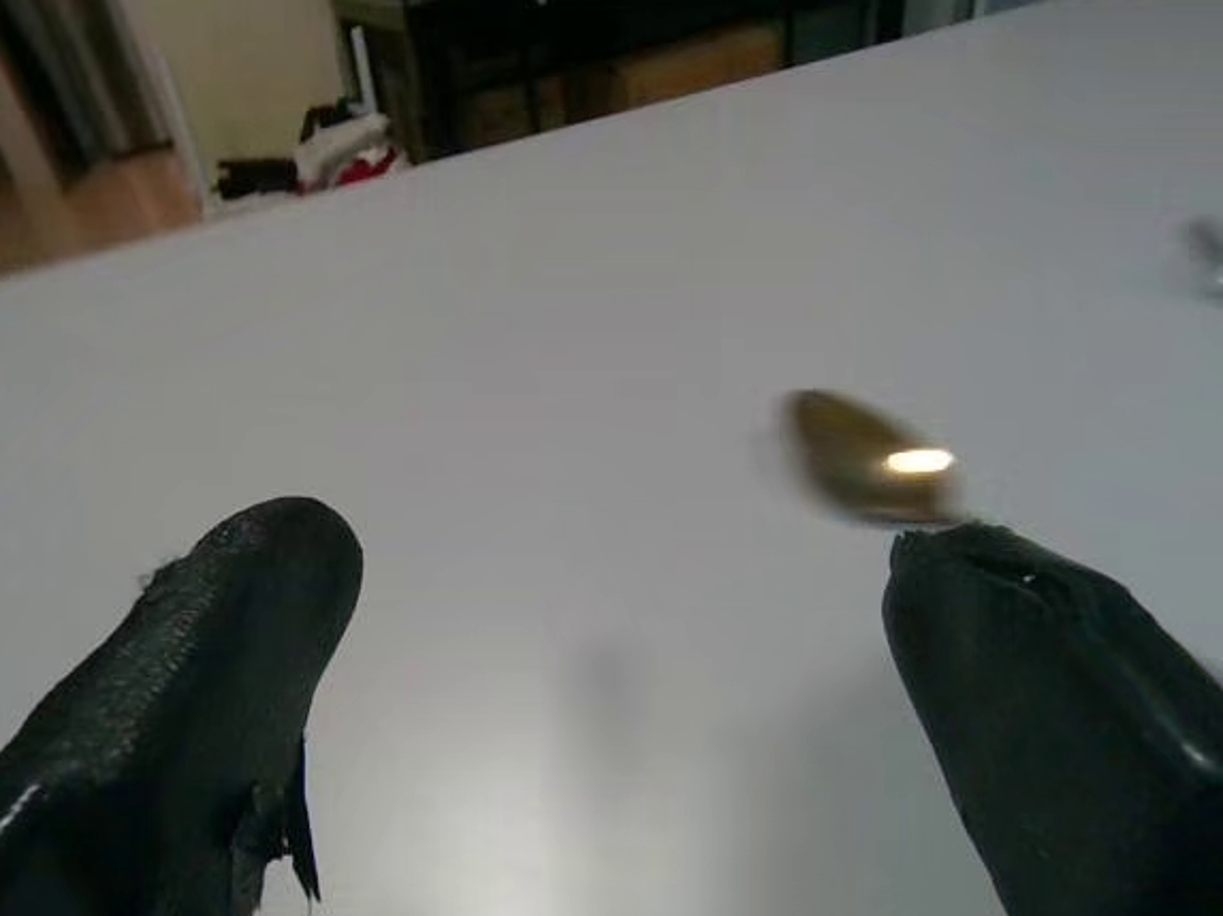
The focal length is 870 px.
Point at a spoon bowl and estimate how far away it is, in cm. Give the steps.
Position in the image: (861, 447)
Edges: (784, 423), (964, 513)
Apparent size = √((964 − 784)² + (513 − 423)²) = 201 px
Physical size ≈ 5.9 cm
Depth = focal length × physical size ÷ apparent size = 870 × 5.9 ÷ 201 = 25.5 cm
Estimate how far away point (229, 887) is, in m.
0.071
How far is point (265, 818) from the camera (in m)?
0.076
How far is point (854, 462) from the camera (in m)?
0.238
